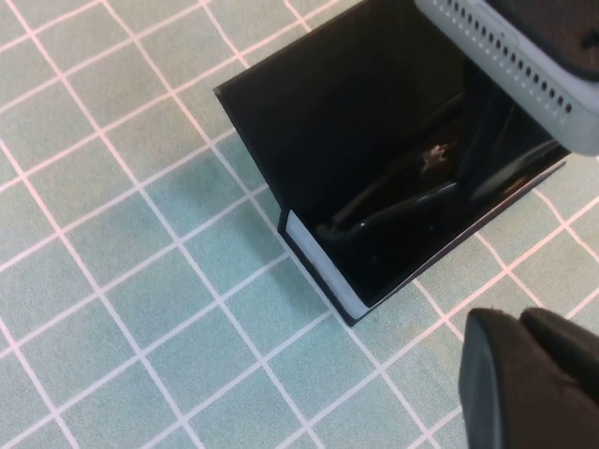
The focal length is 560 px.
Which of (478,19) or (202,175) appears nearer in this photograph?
(478,19)

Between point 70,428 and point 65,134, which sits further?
point 65,134

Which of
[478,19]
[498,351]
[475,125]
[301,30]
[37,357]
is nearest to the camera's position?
[498,351]

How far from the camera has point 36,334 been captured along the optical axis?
293 millimetres

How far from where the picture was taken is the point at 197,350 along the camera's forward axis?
0.968 feet

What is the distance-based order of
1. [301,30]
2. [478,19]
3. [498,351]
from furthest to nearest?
[301,30] > [478,19] > [498,351]

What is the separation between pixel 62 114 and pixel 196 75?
0.081 metres

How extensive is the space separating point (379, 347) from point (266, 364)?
0.196 ft

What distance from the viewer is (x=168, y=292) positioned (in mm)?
303

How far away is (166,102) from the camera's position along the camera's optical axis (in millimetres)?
339

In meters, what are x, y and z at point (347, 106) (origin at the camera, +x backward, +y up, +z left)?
(-0.277, 0.062, -0.025)

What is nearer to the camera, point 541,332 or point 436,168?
point 541,332

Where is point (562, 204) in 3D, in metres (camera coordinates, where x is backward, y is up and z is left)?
(-0.330, 0.016, -0.154)

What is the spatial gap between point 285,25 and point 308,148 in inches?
5.04

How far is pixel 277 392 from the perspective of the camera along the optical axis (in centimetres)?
29.1

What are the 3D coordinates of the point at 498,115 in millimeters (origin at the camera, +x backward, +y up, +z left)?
(-230, 47, -82)

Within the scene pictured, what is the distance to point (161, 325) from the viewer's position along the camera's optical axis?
11.73 inches

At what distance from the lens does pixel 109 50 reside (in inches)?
13.65

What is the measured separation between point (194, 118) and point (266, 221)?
0.254 feet

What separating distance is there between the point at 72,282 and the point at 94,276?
0.011 metres

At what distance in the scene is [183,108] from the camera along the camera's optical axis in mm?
338

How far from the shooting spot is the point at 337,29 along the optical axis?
27.9cm

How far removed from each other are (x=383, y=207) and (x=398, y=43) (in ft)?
0.274
